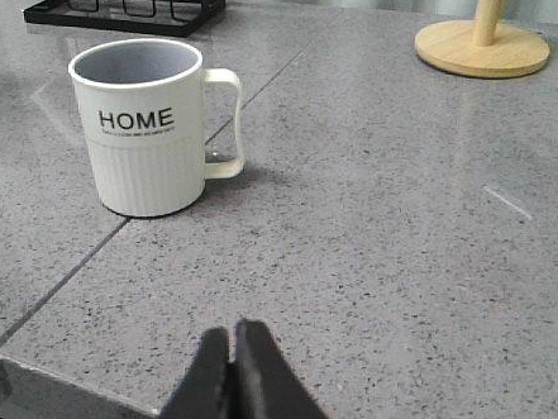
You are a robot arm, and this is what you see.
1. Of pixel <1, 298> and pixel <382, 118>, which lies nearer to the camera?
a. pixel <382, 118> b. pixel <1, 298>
b
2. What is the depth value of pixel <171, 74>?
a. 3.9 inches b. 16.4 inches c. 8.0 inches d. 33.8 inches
b
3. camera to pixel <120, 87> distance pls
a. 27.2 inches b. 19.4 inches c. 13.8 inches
c
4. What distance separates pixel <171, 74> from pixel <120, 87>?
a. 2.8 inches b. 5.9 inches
a
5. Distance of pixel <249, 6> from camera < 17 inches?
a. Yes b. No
b
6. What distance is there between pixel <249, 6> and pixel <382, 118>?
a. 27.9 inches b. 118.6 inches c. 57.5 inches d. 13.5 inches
d
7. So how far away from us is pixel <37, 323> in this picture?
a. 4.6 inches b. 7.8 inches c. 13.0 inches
c
